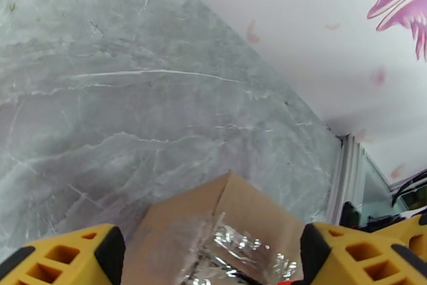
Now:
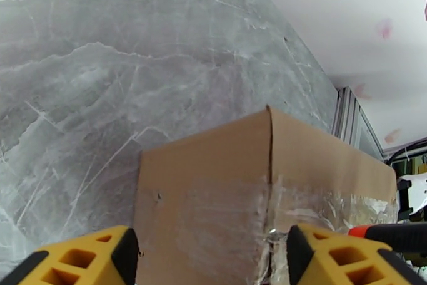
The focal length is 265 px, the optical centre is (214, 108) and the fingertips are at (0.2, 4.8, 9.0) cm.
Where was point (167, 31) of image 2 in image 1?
[180, 115]
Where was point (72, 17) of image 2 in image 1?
[98, 111]
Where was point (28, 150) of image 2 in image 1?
[74, 222]
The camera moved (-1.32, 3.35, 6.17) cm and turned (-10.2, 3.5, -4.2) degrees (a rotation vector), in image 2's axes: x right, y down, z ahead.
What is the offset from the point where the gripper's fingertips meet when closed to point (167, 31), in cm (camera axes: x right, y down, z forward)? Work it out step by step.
Same point in image 1: (180, 115)
Lens distortion: too large to triangulate
Estimated depth: about 31.0 cm
Right of the camera: about -5.7 cm
Down from the camera: about -9.5 cm
Offset = (right, down, depth) - fingertips = (-5.7, -9.5, 31.0) - (0.2, 4.8, 9.0) = (-5.9, -14.3, 22.0) cm
Between the fingers? no
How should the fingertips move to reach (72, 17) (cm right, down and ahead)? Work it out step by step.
Same point in image 1: (98, 111)
Lens distortion: too large to triangulate
Estimated depth: about 23.7 cm
Right of the camera: about -15.2 cm
Down from the camera: about -9.7 cm
Offset = (right, down, depth) - fingertips = (-15.2, -9.7, 23.7) - (0.2, 4.8, 9.0) = (-15.4, -14.5, 14.7) cm
Between the fingers? no
